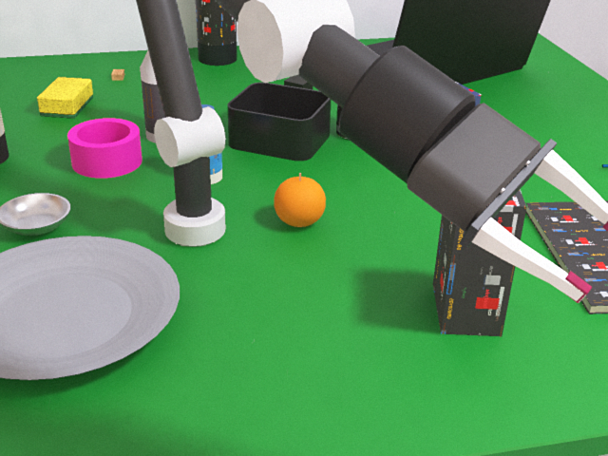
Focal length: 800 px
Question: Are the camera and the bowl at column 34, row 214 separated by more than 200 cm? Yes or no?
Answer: no

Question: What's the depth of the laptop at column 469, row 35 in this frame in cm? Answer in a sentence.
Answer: The depth is 139.5 cm.

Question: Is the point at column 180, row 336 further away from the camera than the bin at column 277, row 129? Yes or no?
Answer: no

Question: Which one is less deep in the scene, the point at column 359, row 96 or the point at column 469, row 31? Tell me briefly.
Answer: The point at column 359, row 96, I think.

